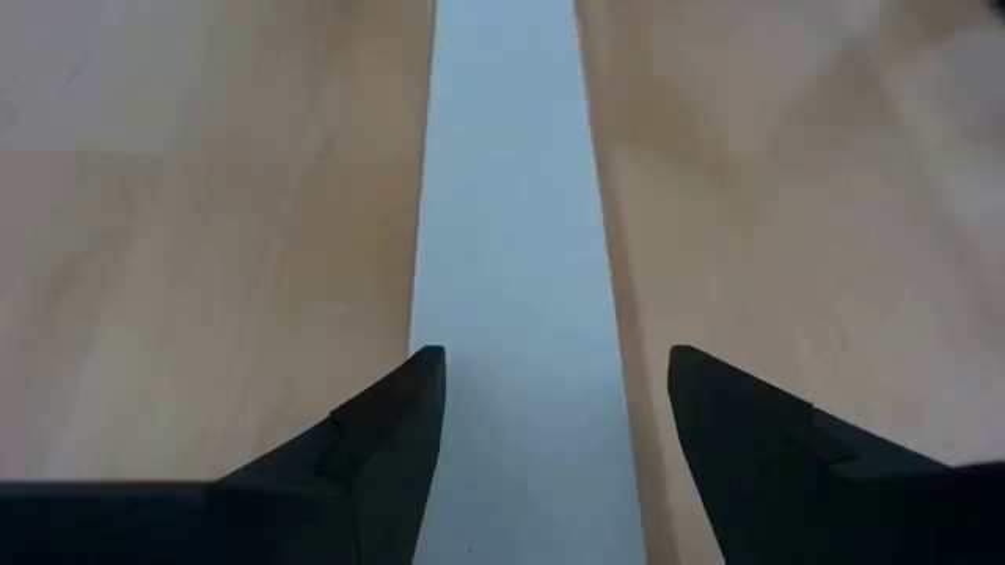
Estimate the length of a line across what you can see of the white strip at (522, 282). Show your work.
Physical size ≈ 5.0 cm
Endpoints: (415, 285), (608, 280)
Size in pixels = √((608 - 415)² + (285 - 280)²) = 193 px
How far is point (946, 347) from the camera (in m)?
0.14
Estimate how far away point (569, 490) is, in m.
0.11
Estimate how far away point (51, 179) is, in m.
0.12
